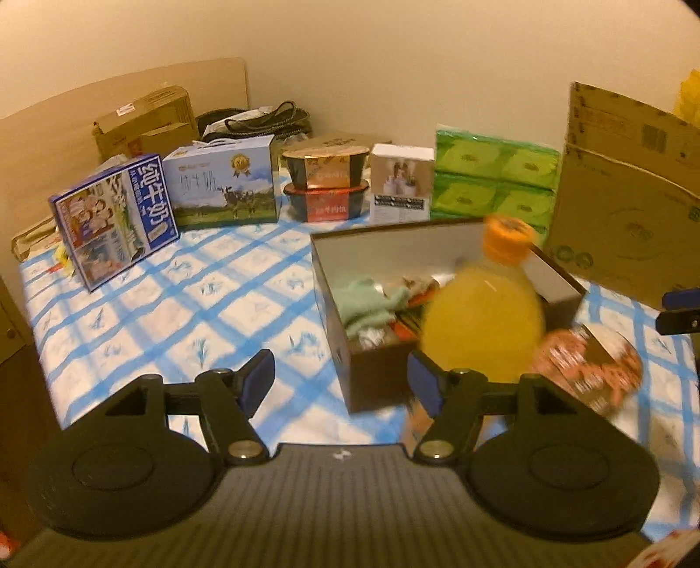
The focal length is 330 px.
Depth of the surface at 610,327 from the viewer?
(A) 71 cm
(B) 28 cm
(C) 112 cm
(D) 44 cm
(D) 44 cm
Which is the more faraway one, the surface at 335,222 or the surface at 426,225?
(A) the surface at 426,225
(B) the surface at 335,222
(B) the surface at 335,222
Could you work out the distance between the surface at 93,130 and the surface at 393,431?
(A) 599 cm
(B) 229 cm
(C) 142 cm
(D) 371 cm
(C) 142 cm
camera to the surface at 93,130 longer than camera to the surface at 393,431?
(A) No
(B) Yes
(B) Yes
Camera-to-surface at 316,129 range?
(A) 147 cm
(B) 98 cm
(A) 147 cm
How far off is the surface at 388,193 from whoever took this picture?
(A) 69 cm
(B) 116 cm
(A) 69 cm
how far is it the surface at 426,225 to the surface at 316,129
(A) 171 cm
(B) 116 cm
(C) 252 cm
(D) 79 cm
(B) 116 cm
